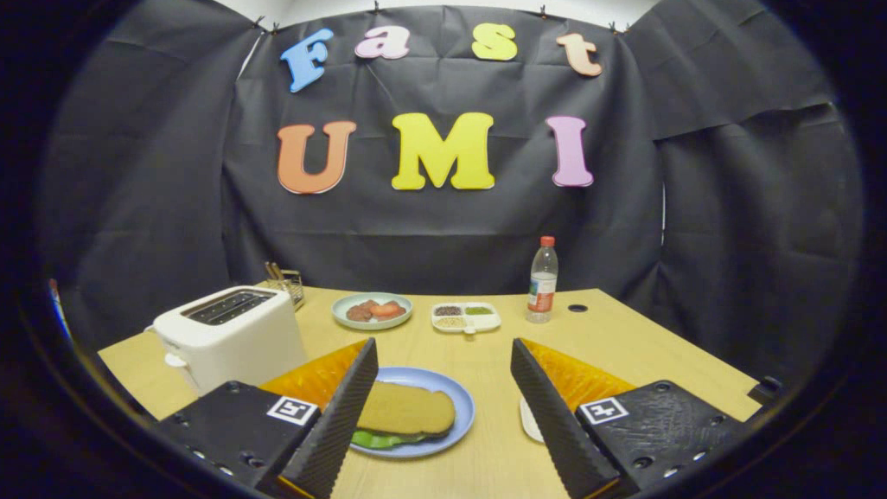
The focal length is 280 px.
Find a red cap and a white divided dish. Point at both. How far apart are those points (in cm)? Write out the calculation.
Red cap: pixel (547, 242), depth ≈ 60.5 cm
White divided dish: pixel (465, 316), depth ≈ 64.5 cm
Difference across the image ≈ 28.1 cm
Depth difference = 64.5 - 60.5 = 4.0 cm
Distance = √(difference across the image² + depth difference²) = √(28.1² + 4.0²) = 28.4 cm
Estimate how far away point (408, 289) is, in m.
0.964
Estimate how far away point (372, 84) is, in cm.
93.1
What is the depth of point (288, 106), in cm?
90.9
